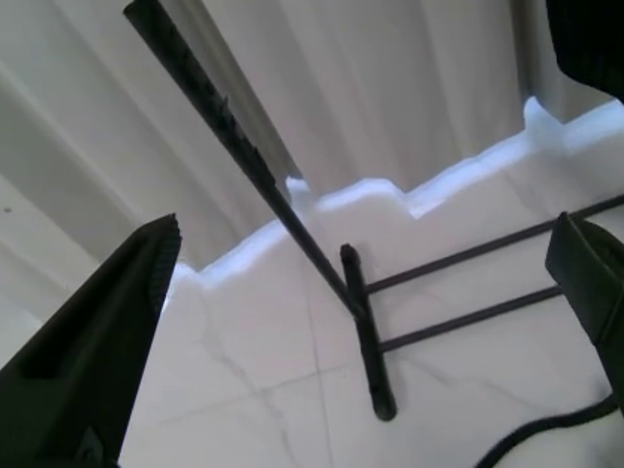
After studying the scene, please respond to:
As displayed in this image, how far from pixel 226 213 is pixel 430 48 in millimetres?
598

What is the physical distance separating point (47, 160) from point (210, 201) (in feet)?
1.155

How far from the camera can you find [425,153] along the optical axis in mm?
1157

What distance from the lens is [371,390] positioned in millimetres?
863

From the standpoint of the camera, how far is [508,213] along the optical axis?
1.008m

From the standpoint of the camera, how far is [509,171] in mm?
1067

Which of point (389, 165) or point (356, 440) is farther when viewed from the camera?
point (389, 165)

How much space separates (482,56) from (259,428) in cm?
88.2

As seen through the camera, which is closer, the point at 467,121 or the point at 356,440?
the point at 356,440

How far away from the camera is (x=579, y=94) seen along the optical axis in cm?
104.4

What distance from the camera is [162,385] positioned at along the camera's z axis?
1.062 m

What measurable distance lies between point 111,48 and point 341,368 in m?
0.741

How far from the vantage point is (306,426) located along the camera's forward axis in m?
0.899

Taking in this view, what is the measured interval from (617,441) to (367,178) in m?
0.739

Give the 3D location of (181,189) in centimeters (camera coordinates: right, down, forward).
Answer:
(-30.3, -10.2, 114.1)

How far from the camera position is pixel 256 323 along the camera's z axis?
107.1cm

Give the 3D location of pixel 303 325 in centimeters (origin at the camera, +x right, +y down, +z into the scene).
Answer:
(-1.9, 19.5, 102.7)

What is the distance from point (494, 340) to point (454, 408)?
0.145 meters

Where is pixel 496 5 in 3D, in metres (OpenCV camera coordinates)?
(0.367, -0.457, 0.965)

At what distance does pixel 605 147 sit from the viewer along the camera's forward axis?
101.0 centimetres
